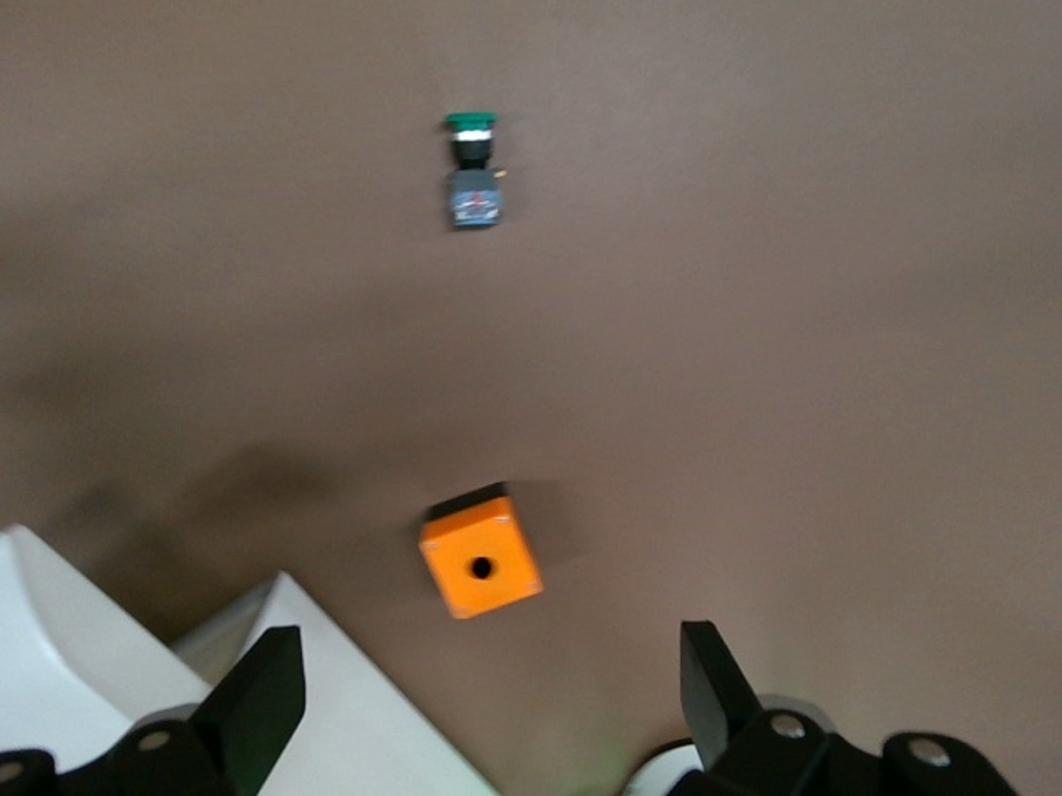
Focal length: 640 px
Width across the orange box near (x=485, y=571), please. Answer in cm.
7.8
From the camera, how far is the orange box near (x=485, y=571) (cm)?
53.0
